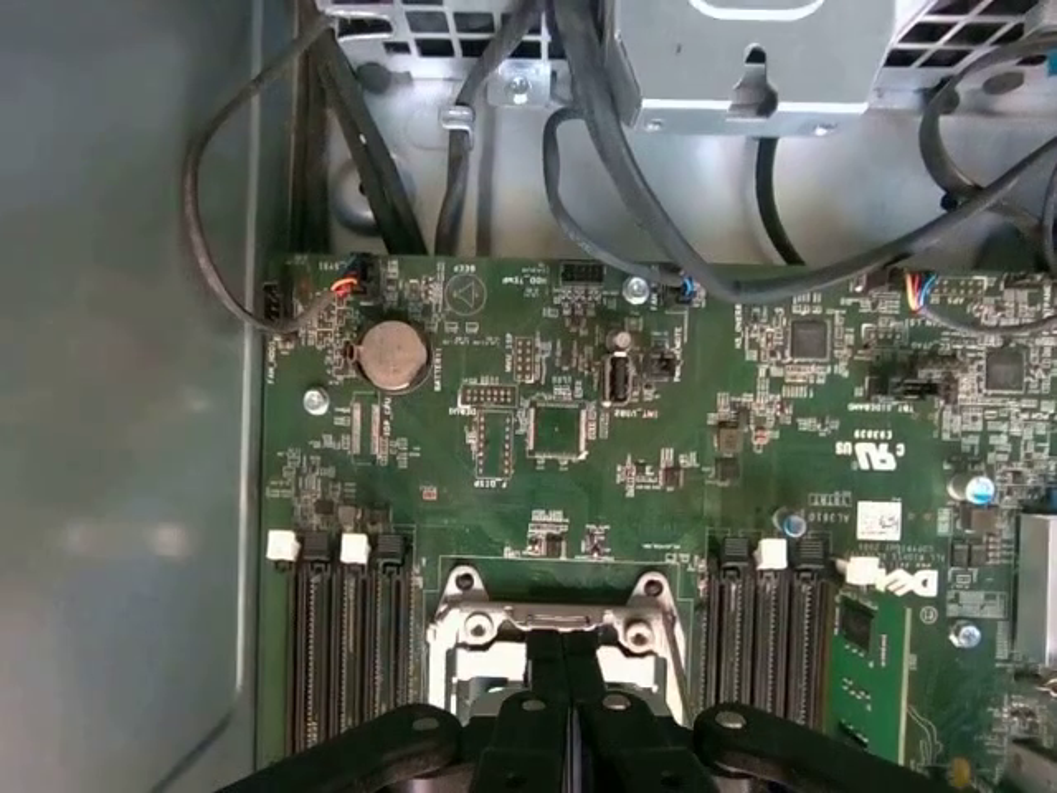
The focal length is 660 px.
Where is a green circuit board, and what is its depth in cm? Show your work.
Position in the image: (582, 438)
Endpoints: (261, 508), (1015, 525)
Size in the image = √((1015 − 261)² + (525 − 508)²) = 754 px
Real size ≈ 22.5 cm
Depth = focal length × real size / size in the image = 660 × 22.5 / 754 = 19.7 cm
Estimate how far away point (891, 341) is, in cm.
19.3
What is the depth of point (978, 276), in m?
0.192
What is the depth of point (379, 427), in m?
0.196
